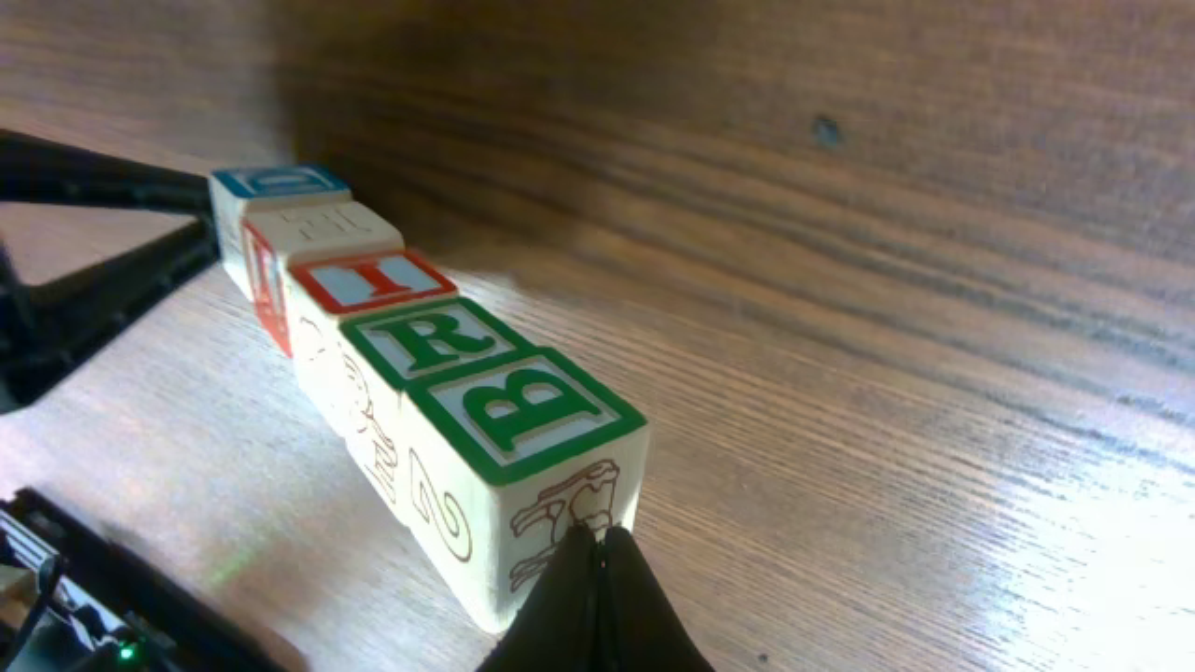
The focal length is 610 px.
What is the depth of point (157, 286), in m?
0.171
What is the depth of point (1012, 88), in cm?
10.3
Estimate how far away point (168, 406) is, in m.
0.300
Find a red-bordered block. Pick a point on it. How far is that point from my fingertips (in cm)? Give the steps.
Where the fingertips would meet: pixel (590, 556), depth ≈ 9.5 cm
Red-bordered block: pixel (359, 282), depth ≈ 13.0 cm
Ahead = object depth − fingertip depth = 13.0 − 9.5 = 3.5 cm
Right of the fingertips ≈ -5.0 cm
Down from the fingertips ≈ -4.6 cm
Straight-line distance = √(ahead² + right² + down²) = √(3.5² + (-5.0)² + (-4.6)²) = 7.6 cm
